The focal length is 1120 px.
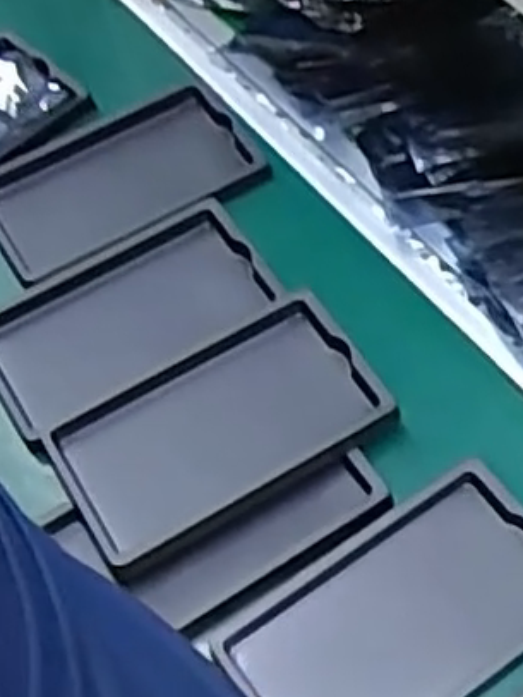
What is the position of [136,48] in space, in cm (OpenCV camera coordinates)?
(-7.9, -19.1, 73.5)

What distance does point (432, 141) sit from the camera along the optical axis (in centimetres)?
64.4

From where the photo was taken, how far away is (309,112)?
0.680 meters

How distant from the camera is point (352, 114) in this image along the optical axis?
670 millimetres

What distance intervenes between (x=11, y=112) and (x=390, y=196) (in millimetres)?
244

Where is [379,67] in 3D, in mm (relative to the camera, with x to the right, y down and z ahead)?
(72, -169, 681)

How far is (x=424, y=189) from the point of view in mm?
641

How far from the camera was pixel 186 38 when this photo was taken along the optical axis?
29.72 inches

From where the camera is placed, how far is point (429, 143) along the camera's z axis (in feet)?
2.119

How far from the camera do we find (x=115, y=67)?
2.354ft

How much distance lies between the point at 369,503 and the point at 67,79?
1.130 feet

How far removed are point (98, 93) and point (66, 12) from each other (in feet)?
0.355

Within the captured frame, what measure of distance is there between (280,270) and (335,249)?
3.4cm

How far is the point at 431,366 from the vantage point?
58.7cm

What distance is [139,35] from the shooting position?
752mm

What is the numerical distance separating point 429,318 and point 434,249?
0.148 feet

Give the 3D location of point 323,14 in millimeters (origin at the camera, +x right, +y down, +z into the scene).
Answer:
(39, -205, 702)

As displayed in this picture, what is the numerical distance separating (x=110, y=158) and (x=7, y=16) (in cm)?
18.5
